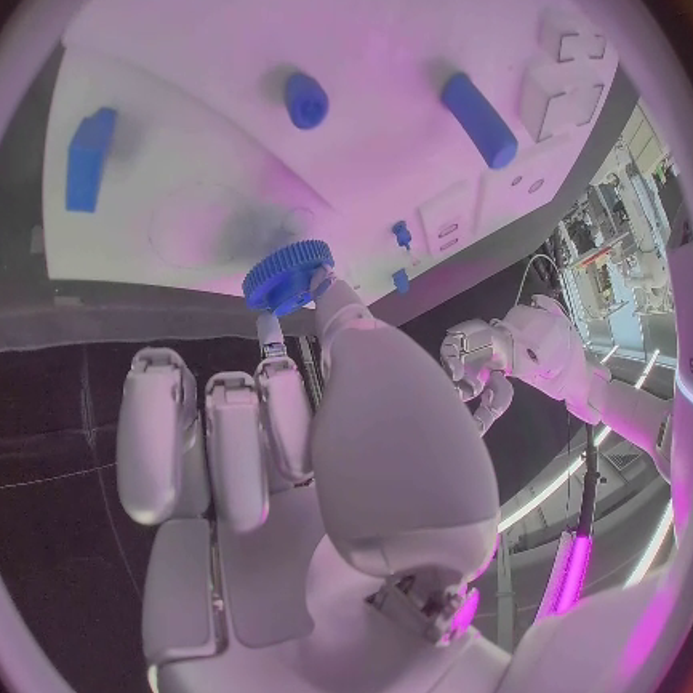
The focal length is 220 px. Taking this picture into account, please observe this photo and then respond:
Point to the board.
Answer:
(192, 133)

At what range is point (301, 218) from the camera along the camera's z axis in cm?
14.4

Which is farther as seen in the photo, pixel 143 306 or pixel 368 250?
pixel 368 250

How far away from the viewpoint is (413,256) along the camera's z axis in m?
0.28

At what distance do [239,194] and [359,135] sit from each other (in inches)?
2.72

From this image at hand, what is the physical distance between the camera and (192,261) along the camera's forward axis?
0.406 ft

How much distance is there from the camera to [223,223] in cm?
11.2

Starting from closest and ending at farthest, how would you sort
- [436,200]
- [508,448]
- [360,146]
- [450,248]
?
1. [360,146]
2. [436,200]
3. [450,248]
4. [508,448]

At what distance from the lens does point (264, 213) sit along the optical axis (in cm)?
12.4

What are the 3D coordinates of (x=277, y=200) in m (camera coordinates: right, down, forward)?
(-0.041, -0.073, 0.119)

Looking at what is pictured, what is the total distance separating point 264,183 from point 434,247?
22.9 cm

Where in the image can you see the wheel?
[288,274]

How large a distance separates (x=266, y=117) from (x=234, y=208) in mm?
55

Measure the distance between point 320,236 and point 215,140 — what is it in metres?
0.11

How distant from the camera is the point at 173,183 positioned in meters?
0.07

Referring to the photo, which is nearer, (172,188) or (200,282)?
(172,188)

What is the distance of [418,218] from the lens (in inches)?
7.81

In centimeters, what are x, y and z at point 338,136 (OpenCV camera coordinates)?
(-0.2, -8.3, 8.8)

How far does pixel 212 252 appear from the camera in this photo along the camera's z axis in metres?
0.13
